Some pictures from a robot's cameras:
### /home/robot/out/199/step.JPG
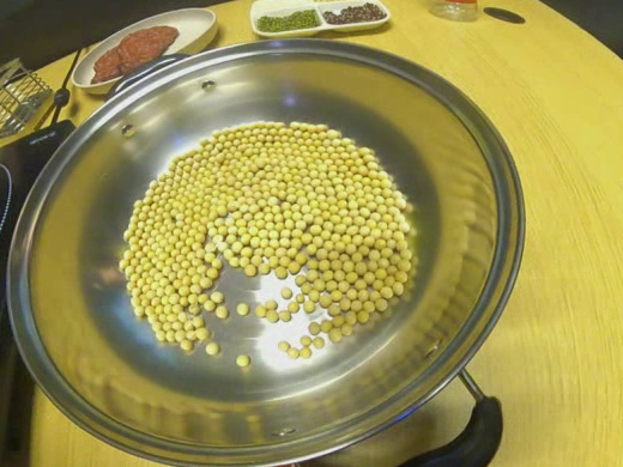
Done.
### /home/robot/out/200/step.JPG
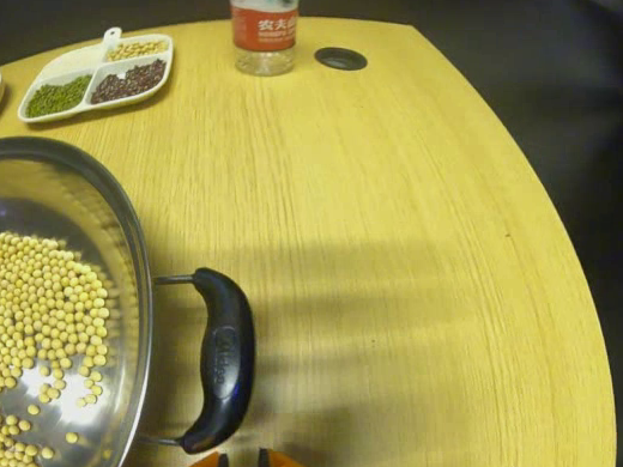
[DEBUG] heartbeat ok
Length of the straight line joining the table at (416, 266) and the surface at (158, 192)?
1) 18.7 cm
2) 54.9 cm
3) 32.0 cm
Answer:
1) 18.7 cm
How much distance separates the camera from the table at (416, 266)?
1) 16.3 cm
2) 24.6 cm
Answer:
2) 24.6 cm
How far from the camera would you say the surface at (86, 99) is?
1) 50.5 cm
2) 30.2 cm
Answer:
2) 30.2 cm
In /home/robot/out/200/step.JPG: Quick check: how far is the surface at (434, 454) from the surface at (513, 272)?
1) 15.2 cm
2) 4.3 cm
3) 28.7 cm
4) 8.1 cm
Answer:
1) 15.2 cm
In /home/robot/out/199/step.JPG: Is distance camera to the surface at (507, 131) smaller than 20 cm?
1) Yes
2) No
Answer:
2) No
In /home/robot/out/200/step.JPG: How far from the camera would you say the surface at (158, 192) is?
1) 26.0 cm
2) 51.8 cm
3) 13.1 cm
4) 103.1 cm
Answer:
1) 26.0 cm
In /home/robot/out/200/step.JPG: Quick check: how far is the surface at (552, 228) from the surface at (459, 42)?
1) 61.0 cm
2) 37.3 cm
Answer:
2) 37.3 cm
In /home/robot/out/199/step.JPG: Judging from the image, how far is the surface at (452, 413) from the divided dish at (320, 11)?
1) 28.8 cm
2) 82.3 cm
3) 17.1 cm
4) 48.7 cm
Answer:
4) 48.7 cm
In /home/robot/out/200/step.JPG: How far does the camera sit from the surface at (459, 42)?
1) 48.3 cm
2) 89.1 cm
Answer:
1) 48.3 cm
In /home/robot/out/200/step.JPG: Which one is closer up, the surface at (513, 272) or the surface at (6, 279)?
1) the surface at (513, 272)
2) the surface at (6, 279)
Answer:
2) the surface at (6, 279)
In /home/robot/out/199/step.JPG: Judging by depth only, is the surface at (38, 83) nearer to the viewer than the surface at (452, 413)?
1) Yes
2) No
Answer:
2) No
